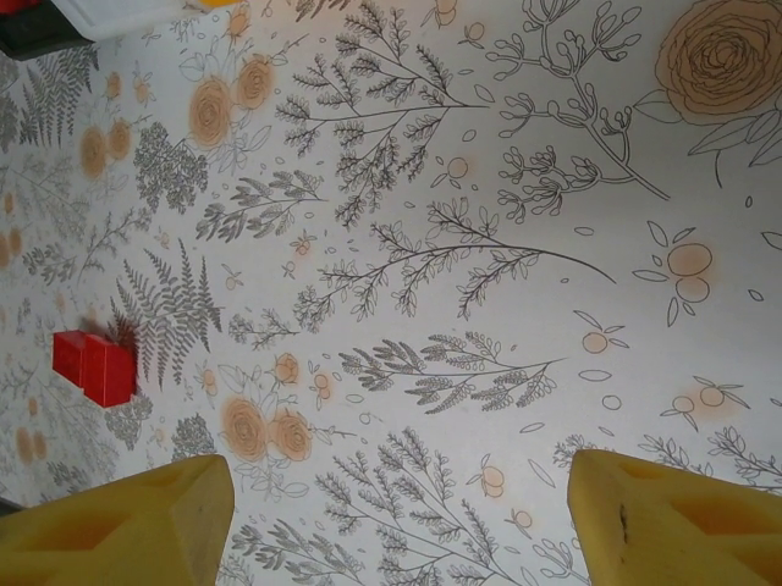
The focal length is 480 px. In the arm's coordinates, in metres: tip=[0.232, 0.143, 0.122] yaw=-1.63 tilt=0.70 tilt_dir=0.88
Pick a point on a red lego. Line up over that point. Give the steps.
Red lego: pixel (93, 363)
Where the gripper would land: (559, 370)
Error right in the picture ≈ -0.321 m
Error up in the picture ≈ -0.023 m
Picture right, in the arm's axes = (cos(yaw), sin(yaw)) = (cos(-1.63), sin(-1.63)) = (-0.059, -0.998)
Picture up, in the arm's axes = (-sin(yaw), cos(yaw)) = (0.998, -0.059)
Move = error right · picture right + error up · picture up = -0.321 · (-0.059, -0.998) + (-0.023) · (0.998, -0.059) = (-0.004, 0.322) m
Target = tip + move = (0.232, 0.143) + (-0.004, 0.322) = (0.228, 0.465) m
Length of the move = √((-0.004)² + 0.322²) = 0.322 m
Already lined up (within 0.02 m)? 0.322 ≥ 0.02, so no
